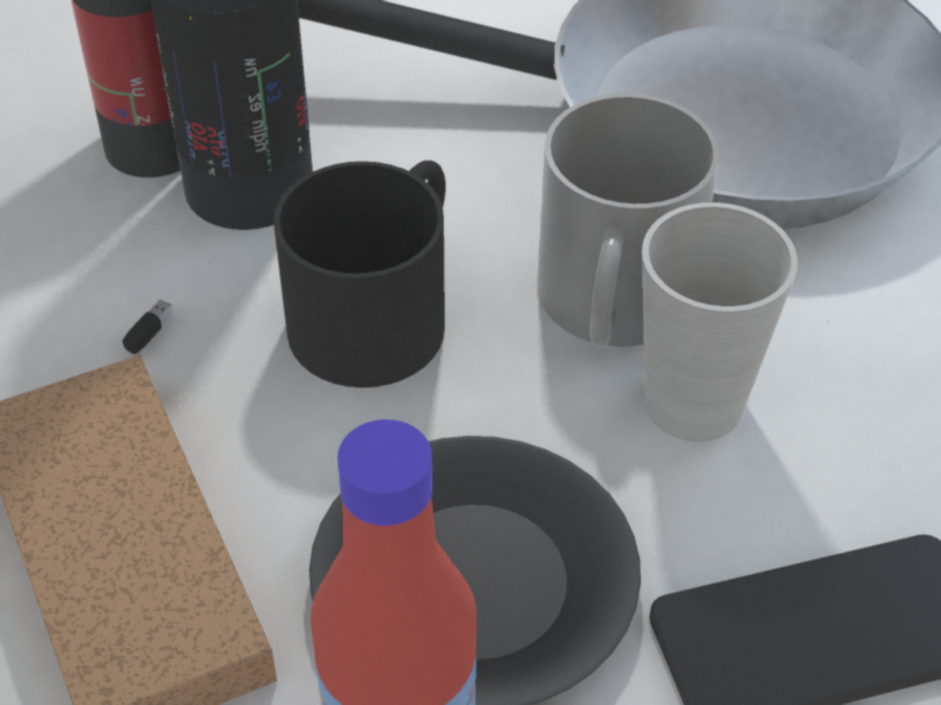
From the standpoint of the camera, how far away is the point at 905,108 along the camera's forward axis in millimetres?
961

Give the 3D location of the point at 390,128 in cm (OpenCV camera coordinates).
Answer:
(-4.9, -13.7, 96.1)

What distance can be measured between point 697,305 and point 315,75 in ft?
1.241

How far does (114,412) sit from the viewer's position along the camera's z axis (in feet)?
2.534

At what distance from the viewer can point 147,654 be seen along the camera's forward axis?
2.237ft

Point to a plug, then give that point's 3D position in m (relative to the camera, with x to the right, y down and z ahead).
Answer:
(147, 327), at (-0.171, -0.013, 0.834)

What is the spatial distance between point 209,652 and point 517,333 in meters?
0.258

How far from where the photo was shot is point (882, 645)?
2.330 ft

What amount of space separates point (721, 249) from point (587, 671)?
220mm

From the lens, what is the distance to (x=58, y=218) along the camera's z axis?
906mm

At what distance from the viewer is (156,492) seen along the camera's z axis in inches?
29.14

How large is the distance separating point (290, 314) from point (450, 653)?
29.9 centimetres

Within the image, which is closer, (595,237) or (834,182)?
(595,237)

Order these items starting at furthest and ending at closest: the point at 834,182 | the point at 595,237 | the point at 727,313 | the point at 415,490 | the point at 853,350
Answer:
the point at 834,182 → the point at 853,350 → the point at 595,237 → the point at 727,313 → the point at 415,490

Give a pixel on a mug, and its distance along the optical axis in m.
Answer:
(364,237), 0.854 m

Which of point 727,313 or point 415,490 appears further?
point 727,313

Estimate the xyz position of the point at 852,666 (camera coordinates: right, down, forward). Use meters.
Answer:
(0.171, 0.140, 0.703)

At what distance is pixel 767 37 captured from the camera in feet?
3.337

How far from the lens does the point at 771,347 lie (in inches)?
33.17
